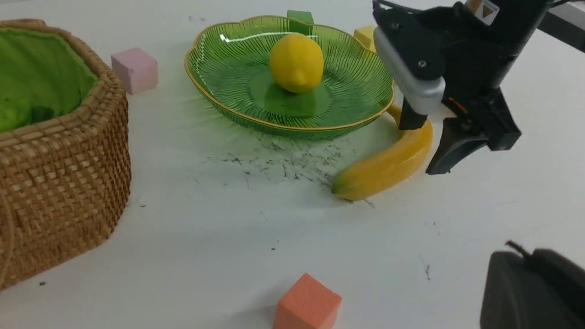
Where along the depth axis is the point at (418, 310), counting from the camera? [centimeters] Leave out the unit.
44.7
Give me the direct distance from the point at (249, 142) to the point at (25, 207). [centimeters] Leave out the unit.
25.2
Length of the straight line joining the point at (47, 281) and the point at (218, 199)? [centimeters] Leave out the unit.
16.0
